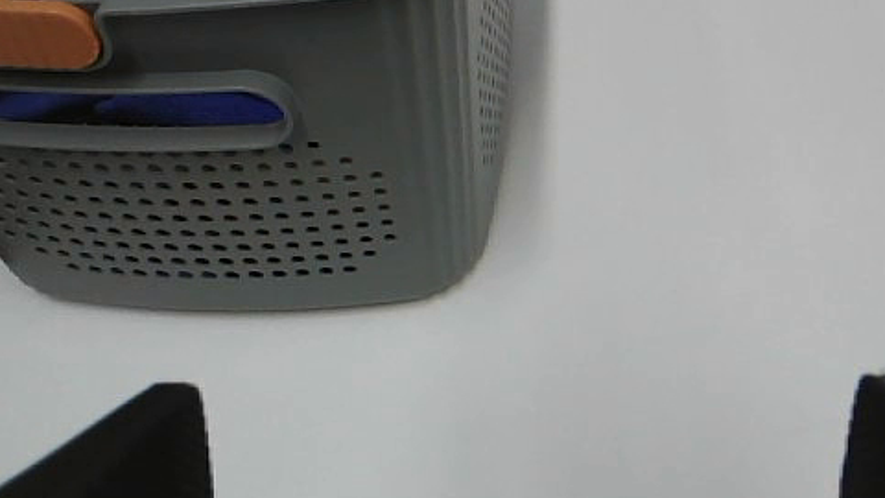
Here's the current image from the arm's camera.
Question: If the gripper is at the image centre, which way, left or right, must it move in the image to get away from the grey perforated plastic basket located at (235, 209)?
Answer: right

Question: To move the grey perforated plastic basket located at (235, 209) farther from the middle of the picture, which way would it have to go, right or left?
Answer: left

